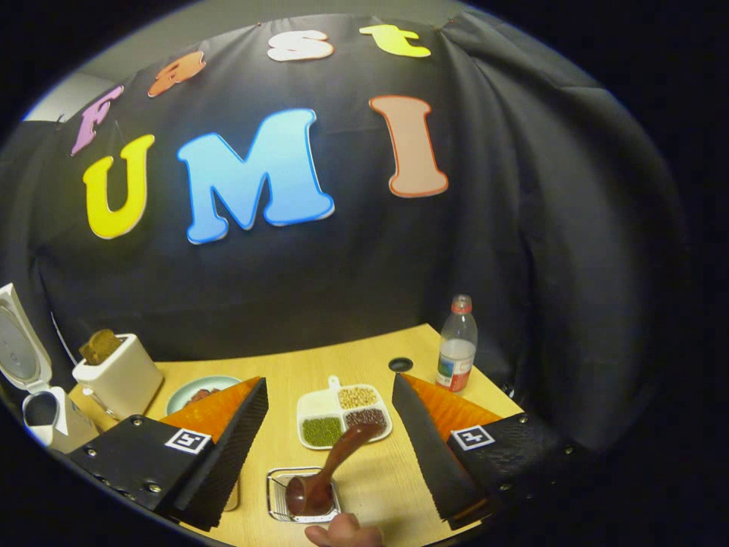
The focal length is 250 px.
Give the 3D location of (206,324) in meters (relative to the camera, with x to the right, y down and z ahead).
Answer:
(-0.373, 0.138, 0.481)

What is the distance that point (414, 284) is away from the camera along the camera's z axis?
556 mm

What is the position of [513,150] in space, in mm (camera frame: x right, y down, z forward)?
(406, -356, 471)

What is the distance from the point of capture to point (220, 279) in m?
0.464

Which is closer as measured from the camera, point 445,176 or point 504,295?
point 445,176

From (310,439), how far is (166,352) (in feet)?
1.630

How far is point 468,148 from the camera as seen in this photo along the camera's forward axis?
0.485 meters

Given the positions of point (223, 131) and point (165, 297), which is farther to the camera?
point (165, 297)

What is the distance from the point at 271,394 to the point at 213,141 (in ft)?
2.085

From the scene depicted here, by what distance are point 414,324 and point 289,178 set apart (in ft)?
1.568

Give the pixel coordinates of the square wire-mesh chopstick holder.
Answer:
[277,501]

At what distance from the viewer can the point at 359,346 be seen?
552 mm

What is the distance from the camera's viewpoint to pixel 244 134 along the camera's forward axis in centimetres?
40.4

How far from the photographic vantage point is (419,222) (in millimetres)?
515

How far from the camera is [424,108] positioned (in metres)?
0.446

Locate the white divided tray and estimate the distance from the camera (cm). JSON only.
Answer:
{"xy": [313, 408], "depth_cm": 36.7}

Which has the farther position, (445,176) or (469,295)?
(469,295)

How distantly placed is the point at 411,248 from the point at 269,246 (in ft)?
0.999

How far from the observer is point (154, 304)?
438 millimetres
